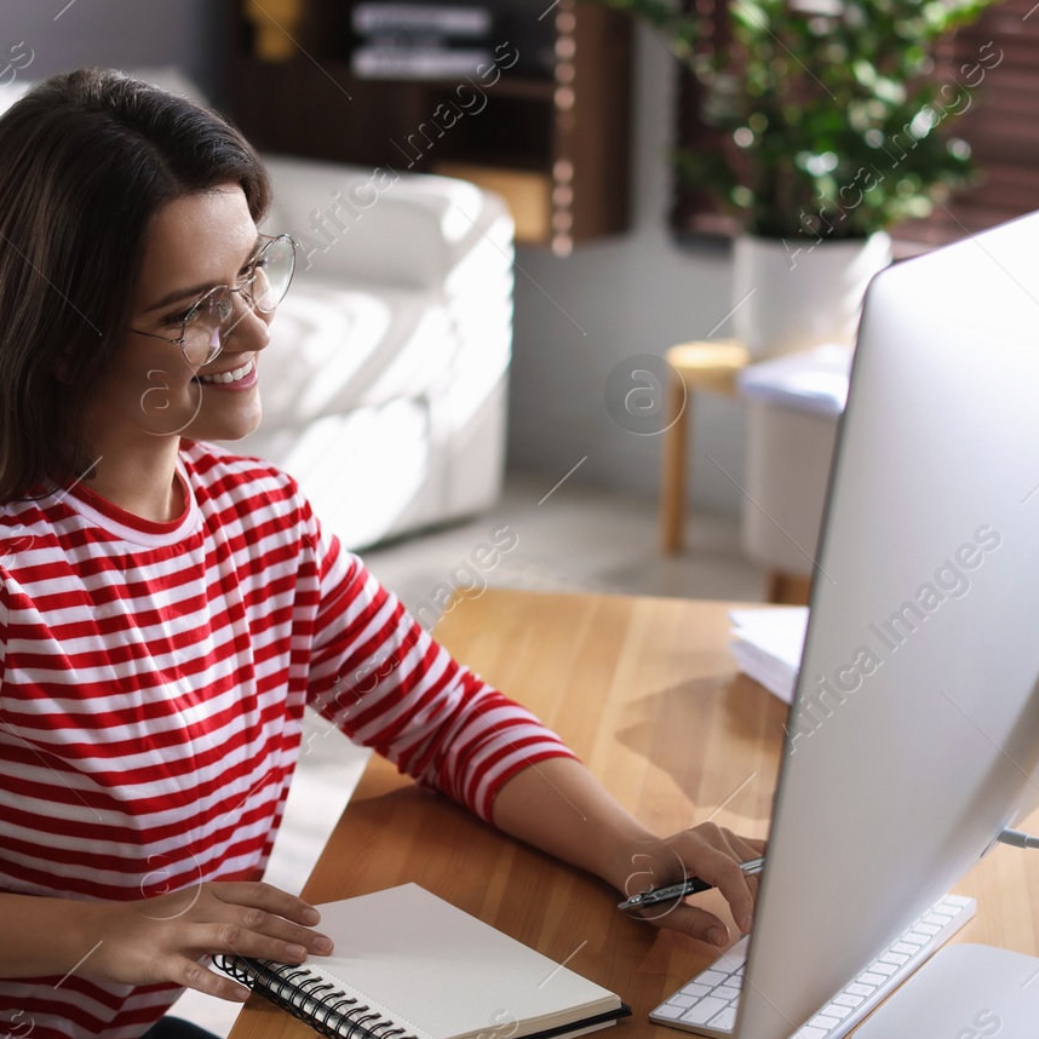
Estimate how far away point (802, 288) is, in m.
3.393
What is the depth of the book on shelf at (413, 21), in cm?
407.0
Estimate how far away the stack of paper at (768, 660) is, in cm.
141.7
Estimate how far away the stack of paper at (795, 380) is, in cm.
322.4
